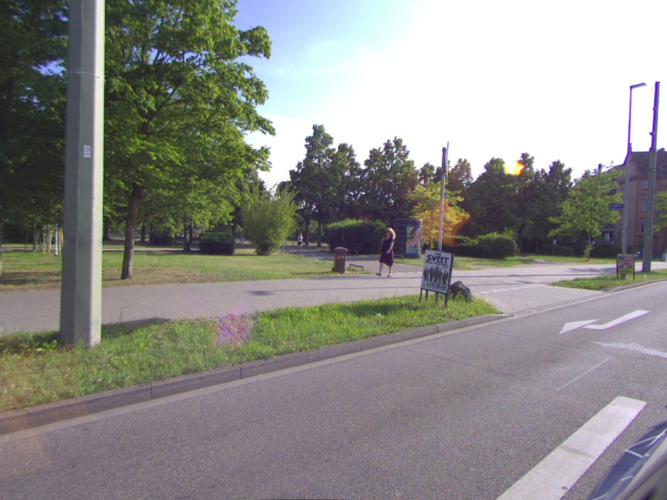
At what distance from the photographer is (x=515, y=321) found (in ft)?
27.9

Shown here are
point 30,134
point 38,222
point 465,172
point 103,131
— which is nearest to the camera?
point 103,131

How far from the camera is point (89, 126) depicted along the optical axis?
473 centimetres

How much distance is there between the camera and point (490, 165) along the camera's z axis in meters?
55.8

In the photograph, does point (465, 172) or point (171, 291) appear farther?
point (465, 172)

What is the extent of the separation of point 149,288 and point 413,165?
46251 mm

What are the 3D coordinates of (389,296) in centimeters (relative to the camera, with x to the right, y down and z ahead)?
(129, 105, 987)

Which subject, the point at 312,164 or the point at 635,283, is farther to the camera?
the point at 312,164

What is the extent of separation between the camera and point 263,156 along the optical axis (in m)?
12.9

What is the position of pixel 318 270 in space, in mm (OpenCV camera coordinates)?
(-578, 735, 15392)

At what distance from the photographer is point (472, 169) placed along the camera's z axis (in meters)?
56.1

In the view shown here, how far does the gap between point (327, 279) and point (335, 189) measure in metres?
35.1

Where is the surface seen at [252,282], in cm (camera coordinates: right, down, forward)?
(-219, 84, 1095)

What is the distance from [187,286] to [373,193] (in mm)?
42375

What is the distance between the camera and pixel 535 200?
2281 inches

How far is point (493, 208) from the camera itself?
183 ft

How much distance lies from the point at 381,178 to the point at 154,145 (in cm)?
4414

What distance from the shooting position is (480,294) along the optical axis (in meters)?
10.9

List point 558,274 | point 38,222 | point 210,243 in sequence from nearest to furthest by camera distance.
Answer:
point 558,274, point 210,243, point 38,222

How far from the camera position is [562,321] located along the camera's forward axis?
8672 mm

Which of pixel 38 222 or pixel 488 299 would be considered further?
pixel 38 222

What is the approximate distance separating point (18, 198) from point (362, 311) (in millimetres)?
8113

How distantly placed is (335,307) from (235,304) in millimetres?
1945
